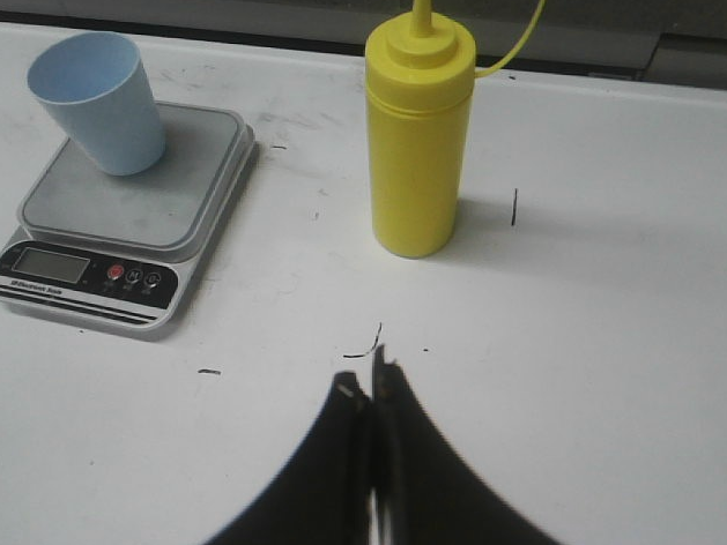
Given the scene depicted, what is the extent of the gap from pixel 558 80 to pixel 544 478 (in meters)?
0.36

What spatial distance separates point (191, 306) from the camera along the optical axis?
416 mm

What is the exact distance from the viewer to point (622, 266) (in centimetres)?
42.2

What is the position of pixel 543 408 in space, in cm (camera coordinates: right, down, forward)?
(11.5, 8.6, 36.7)

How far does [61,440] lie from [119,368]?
0.06 meters

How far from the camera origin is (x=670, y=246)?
0.43 m

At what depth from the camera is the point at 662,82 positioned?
1.746 feet

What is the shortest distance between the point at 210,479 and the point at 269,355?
3.39 inches

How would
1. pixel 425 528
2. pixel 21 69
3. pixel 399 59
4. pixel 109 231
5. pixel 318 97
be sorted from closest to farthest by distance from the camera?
1. pixel 425 528
2. pixel 399 59
3. pixel 109 231
4. pixel 318 97
5. pixel 21 69

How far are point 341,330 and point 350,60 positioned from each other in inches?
11.67

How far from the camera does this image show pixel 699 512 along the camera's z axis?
33.1 cm

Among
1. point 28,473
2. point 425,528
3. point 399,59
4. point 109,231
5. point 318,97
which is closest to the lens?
point 425,528

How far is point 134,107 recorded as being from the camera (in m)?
0.39

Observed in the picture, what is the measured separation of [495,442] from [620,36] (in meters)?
0.37

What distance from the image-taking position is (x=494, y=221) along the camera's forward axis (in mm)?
449

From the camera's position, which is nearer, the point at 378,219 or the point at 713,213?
the point at 378,219

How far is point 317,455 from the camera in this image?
3.21 inches

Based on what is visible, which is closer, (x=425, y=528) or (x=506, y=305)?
(x=425, y=528)

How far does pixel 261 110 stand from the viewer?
1.728 feet

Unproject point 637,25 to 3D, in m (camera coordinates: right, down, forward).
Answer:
(0.230, -0.208, 0.480)

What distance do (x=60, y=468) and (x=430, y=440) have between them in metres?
0.35

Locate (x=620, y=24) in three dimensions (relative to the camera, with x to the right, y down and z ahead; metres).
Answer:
(0.218, -0.211, 0.484)

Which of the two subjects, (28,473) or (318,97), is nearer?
(28,473)
